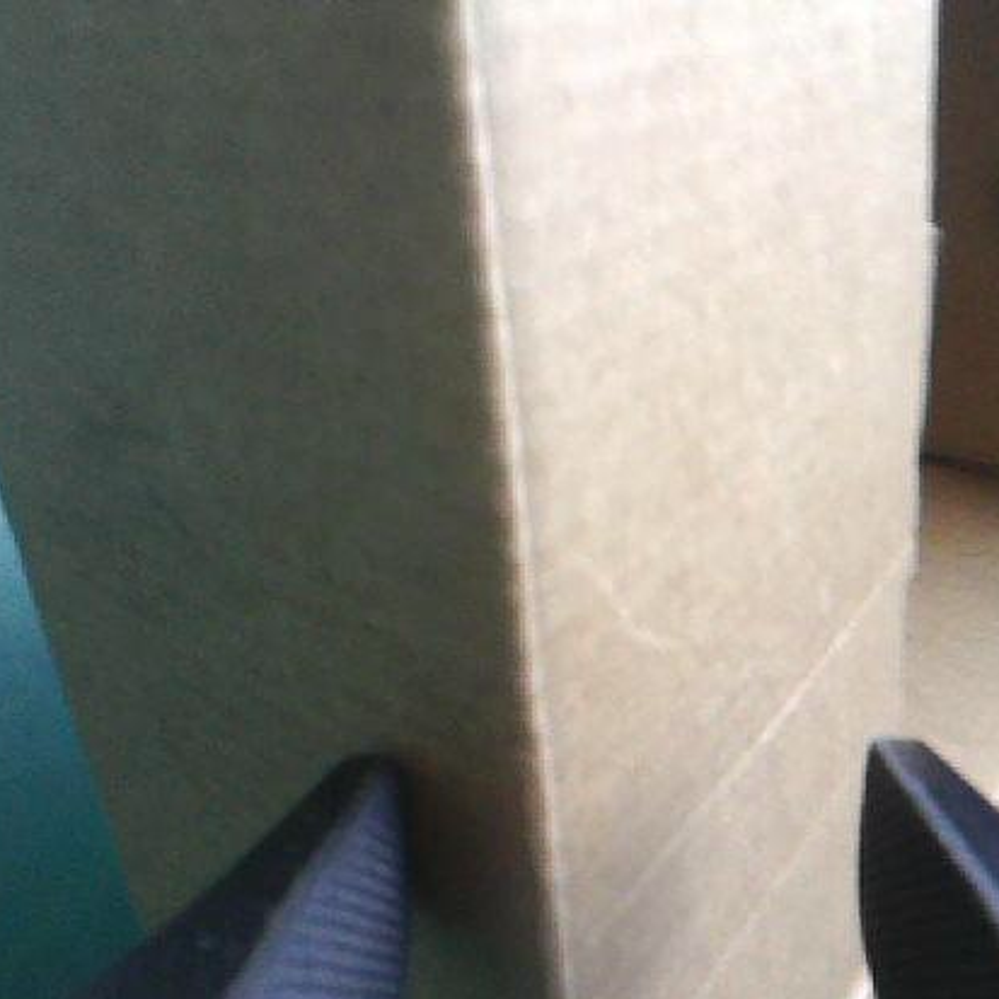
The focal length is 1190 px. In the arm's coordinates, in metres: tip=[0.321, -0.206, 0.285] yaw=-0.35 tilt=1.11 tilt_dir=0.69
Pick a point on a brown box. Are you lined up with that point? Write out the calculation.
Brown box: at (683, 364)
Going straight down, the gripper lands at: (626, 838)
Offset right in the picture ≈ -0.016 m, after correcting for the viewing angle (in raw pixels, the point is right of the landing spot)
Offset up in the picture ≈ 0.038 m
Picture right, in the arm's axes = (cos(yaw), sin(yaw)) = (cos(-0.35), sin(-0.35)) = (0.939, -0.343)
Picture up, in the arm's axes = (-sin(yaw), cos(yaw)) = (0.343, 0.939)
Move = offset right × picture right + offset up × picture up = -0.016 × (0.939, -0.343) + 0.038 × (0.343, 0.939) = (-0.002, 0.041) m
Target = tip + move = (0.321, -0.206) + (-0.002, 0.041) = (0.319, -0.165) m
Distance to move = √((-0.002)² + 0.041²) = 0.041 m
Lined up (within 0.02 m)? 0.041 ≥ 0.02, so no
